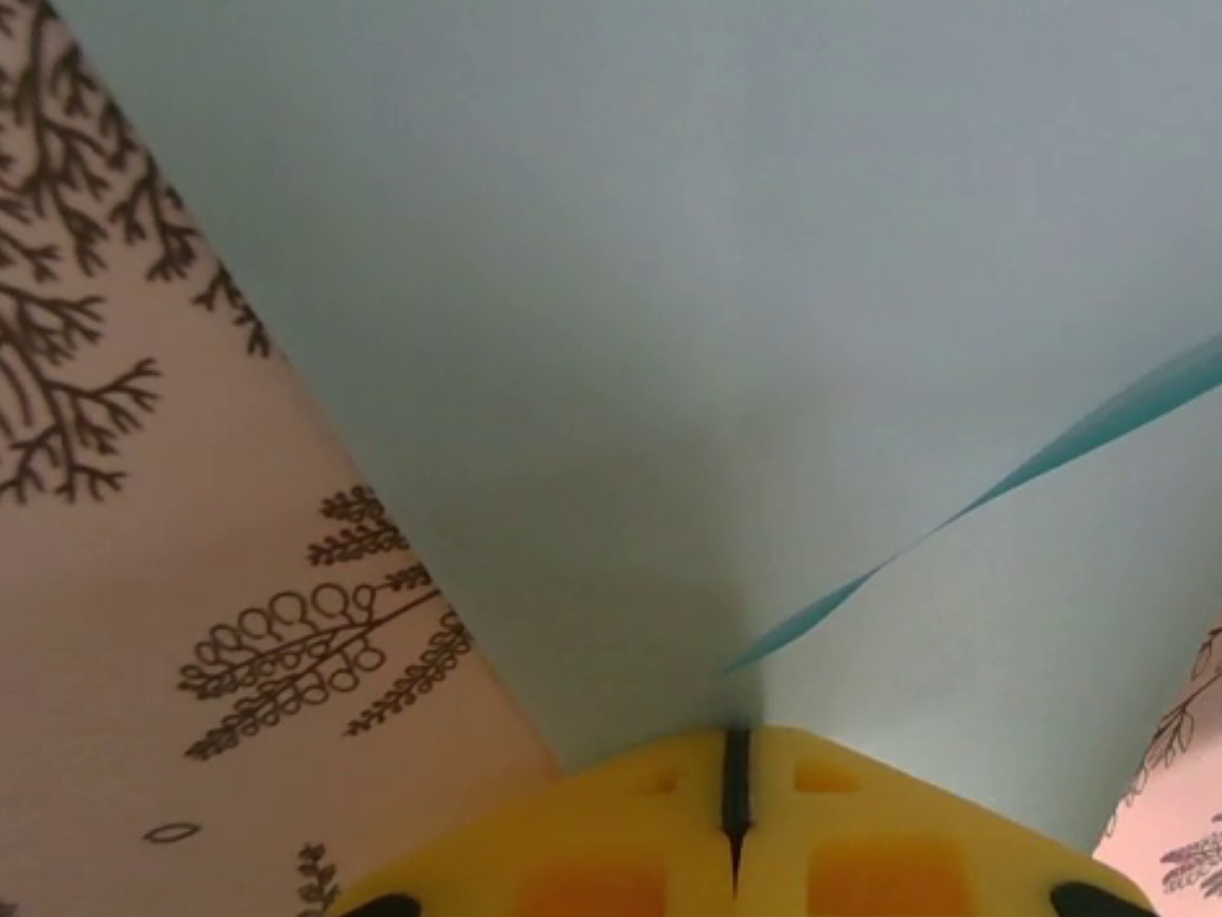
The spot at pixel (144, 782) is 0 mm above the table.
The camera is 63 mm above the table.
